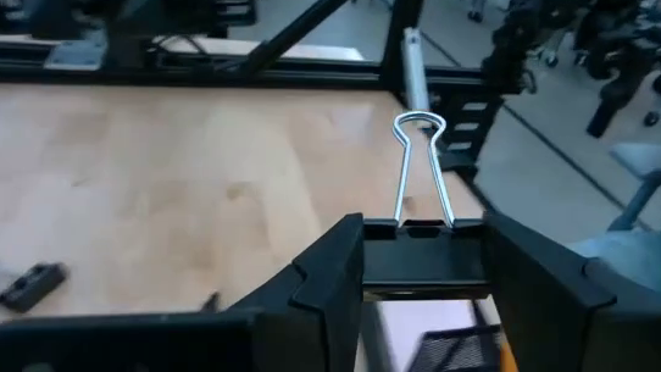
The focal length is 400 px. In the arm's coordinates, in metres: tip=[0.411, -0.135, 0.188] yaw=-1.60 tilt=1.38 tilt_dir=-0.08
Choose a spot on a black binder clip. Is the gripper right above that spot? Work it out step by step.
Black binder clip: at (422, 256)
Spot straight below the gripper: (422, 225)
Offset right in the picture: about -0.001 m
Offset up in the picture: about -0.012 m
Picture right, in the arm's axes = (cos(yaw), sin(yaw)) = (cos(-1.60), sin(-1.60)) = (-0.029, -1.000)
Picture up, in the arm's axes = (-sin(yaw), cos(yaw)) = (1.000, -0.029)
Move = offset right * picture right + offset up * picture up = -0.001 * (-0.029, -1.000) + (-0.012) * (1.000, -0.029) = (-0.012, 0.001) m
Target = tip + move = (0.411, -0.135) + (-0.012, 0.001) = (0.399, -0.134) m
Distance to move = sqrt((-0.012)^2 + 0.001^2) = 0.012 m
Lined up (within 0.02 m)? 0.012 < 0.02, so yes
